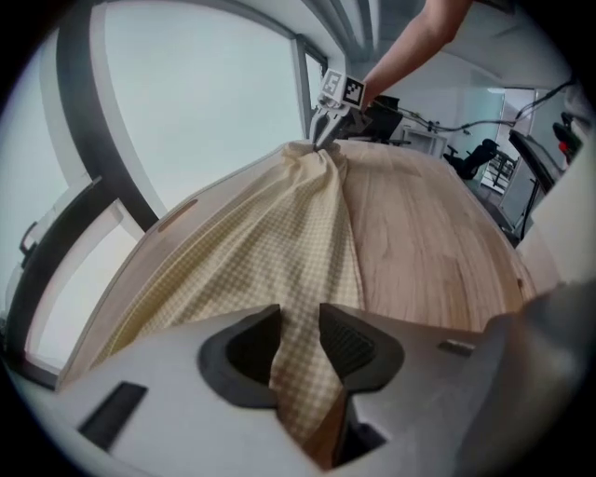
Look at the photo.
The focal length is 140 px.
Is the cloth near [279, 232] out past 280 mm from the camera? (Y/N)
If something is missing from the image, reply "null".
N.
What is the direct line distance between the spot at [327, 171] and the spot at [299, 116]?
It's about 1508 mm.
